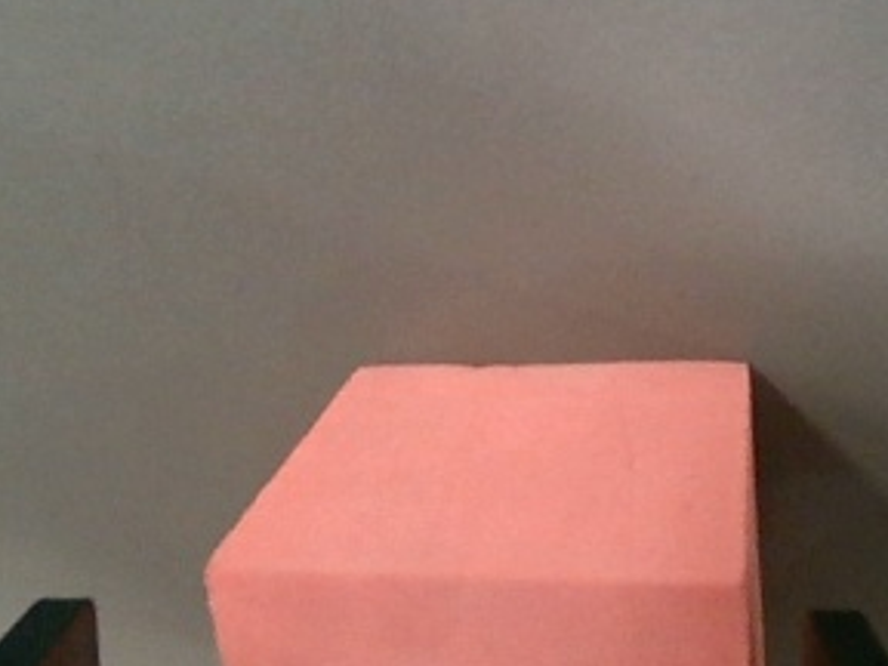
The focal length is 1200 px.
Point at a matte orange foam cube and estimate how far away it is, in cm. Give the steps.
Pixel: (488, 590)
Edges: (224, 660), (761, 652)
Span in the image = sqrt((761 - 224)^2 + (660 - 652)^2) = 537 px
Physical span: about 5.9 cm
Distance = focal length * physical span / span in the image = 1200 * 5.9 / 537 = 13.2 cm
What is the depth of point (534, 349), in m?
0.184
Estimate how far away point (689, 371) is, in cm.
17.7
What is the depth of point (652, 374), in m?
0.178
